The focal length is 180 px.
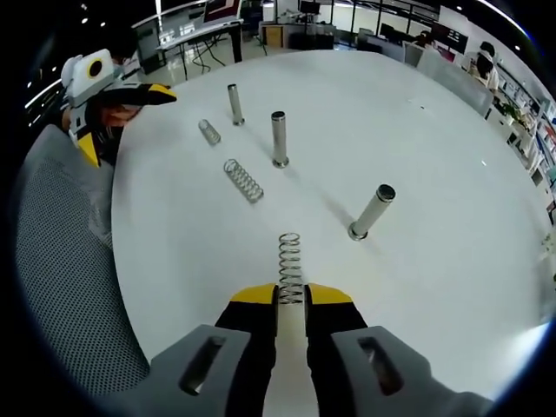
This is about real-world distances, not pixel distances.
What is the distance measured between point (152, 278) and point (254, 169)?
146mm

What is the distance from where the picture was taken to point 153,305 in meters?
0.11

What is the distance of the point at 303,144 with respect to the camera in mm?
202

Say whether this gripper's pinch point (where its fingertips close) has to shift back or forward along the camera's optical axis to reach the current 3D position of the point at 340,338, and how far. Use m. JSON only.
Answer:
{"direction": "back", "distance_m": 0.073}

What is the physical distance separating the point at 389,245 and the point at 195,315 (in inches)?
6.52

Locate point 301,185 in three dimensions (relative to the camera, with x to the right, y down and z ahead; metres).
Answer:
(0.016, -0.019, 0.170)

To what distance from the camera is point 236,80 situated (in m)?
0.34

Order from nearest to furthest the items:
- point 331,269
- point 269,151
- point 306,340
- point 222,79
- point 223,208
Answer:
point 306,340 < point 331,269 < point 223,208 < point 269,151 < point 222,79

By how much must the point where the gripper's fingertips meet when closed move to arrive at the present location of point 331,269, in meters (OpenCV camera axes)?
(0.030, -0.015, 0.002)

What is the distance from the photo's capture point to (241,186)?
171mm

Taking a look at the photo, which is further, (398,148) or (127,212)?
(398,148)

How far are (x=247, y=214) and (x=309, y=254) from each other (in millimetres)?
62

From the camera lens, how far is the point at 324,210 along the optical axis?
15.4 centimetres

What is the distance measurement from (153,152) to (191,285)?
0.687 ft

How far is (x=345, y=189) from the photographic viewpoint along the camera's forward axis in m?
0.17

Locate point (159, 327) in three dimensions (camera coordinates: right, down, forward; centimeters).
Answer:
(-10.4, 10.1, 10.0)

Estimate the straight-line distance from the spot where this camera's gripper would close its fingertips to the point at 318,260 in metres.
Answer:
0.03

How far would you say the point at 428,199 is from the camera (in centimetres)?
15.7

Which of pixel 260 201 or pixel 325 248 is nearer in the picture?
pixel 325 248

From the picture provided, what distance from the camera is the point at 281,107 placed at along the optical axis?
0.25 metres

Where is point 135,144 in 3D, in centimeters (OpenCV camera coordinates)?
(-26.8, -11.0, 23.7)

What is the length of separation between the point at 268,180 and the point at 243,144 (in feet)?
0.22

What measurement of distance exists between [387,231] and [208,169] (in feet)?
0.62

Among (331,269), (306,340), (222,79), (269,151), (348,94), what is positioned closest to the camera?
(306,340)

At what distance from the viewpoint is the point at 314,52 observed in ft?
1.67

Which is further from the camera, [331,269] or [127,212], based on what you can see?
[127,212]

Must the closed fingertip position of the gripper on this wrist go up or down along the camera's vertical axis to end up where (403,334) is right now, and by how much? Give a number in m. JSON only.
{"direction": "down", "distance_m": 0.037}
